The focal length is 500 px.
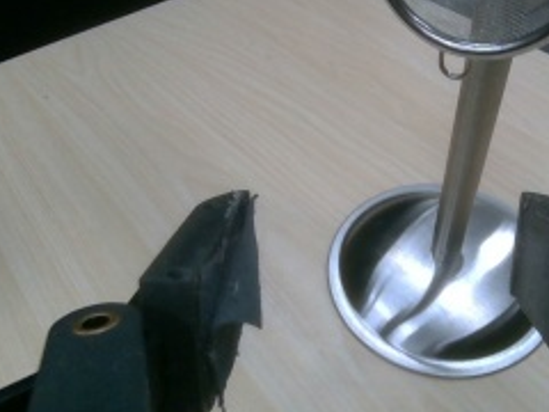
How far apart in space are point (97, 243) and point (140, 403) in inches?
13.05

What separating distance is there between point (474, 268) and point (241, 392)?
15.8 centimetres

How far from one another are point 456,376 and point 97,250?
0.819ft

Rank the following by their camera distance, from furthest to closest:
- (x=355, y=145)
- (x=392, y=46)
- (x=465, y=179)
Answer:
(x=392, y=46) > (x=355, y=145) > (x=465, y=179)

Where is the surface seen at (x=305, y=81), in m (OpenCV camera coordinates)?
(0.030, -0.117, 0.462)

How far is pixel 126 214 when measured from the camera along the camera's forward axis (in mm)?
382

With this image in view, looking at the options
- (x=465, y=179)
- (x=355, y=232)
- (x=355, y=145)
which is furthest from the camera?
(x=355, y=145)

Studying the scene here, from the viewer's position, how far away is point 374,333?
28.6 centimetres

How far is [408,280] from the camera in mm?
306

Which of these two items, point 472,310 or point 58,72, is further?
point 58,72

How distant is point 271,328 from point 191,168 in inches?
6.19

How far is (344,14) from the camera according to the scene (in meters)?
0.535

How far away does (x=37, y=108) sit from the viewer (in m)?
0.483

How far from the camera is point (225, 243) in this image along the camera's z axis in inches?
3.24

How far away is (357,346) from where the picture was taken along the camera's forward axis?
11.30 inches

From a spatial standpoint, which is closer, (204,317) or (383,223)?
(204,317)

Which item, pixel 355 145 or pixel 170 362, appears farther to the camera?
pixel 355 145

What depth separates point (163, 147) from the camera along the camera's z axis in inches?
16.72

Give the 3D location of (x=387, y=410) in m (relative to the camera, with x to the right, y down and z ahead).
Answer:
(0.061, 0.109, 0.262)

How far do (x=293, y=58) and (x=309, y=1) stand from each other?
0.386ft

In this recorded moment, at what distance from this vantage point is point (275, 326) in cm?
30.4

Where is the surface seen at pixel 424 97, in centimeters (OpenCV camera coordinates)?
(13.3, -9.7, 42.7)

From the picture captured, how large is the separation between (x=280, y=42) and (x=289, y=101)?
0.101 metres
